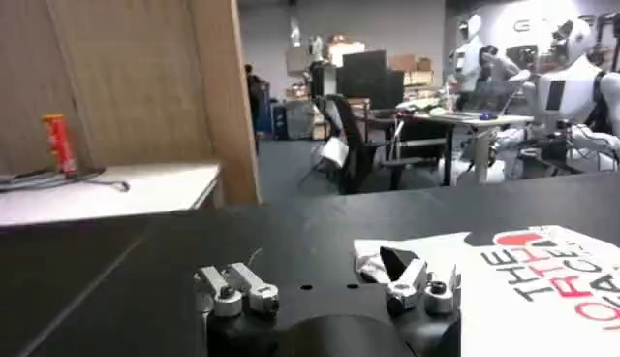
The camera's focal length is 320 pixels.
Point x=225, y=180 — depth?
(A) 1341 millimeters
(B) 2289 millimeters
A

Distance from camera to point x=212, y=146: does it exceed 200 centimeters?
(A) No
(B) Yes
A

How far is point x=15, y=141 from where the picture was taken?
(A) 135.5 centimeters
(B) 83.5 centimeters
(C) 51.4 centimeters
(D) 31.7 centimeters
A

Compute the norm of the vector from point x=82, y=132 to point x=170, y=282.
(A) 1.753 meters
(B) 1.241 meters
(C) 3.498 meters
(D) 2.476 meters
B

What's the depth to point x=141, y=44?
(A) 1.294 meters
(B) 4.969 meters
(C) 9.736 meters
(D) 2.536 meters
A

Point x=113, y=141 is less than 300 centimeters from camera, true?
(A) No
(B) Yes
B

